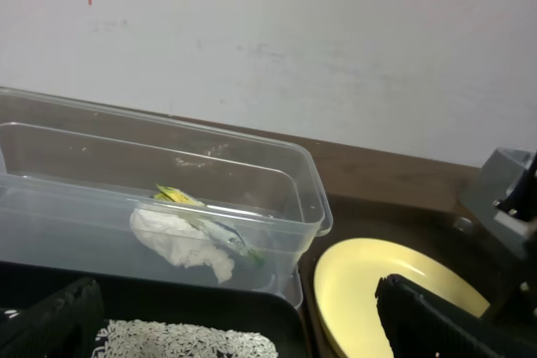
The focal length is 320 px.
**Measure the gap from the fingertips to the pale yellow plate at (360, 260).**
roughly 30 cm

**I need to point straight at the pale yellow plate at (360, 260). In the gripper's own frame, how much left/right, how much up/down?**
14 cm to the right and 17 cm down

